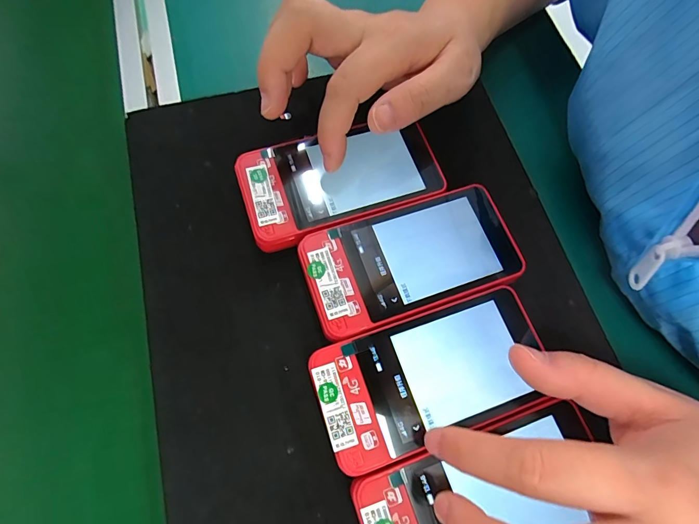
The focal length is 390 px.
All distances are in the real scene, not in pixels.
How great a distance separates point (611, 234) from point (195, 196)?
24.4 cm

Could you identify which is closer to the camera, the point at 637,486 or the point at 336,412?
the point at 637,486

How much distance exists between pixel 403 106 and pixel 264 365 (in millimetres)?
155

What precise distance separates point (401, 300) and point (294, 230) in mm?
71

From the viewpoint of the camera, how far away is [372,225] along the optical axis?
221 mm

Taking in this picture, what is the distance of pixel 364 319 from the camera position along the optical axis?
201 millimetres

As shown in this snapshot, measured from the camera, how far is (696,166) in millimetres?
172

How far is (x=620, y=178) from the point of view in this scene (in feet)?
0.648

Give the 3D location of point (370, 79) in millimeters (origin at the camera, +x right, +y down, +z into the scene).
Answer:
(11, -93, 198)

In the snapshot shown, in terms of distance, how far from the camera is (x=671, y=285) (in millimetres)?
180

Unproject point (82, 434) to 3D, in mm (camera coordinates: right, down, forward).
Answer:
(-625, 404, 909)

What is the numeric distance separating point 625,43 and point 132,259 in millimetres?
1084

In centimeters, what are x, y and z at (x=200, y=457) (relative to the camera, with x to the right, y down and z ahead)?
(-7.4, 9.8, 19.4)

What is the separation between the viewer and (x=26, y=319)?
867 millimetres

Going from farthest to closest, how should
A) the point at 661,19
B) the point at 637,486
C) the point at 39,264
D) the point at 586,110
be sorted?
the point at 39,264 > the point at 586,110 > the point at 661,19 > the point at 637,486

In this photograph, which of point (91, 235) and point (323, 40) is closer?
point (323, 40)

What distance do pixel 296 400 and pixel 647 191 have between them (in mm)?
204

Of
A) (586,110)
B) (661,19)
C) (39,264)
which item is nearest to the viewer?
(661,19)

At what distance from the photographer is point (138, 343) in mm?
1023

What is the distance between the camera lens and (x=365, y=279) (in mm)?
209

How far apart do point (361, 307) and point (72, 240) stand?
96.0 centimetres

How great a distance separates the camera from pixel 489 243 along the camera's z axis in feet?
0.736

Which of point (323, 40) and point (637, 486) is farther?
point (323, 40)
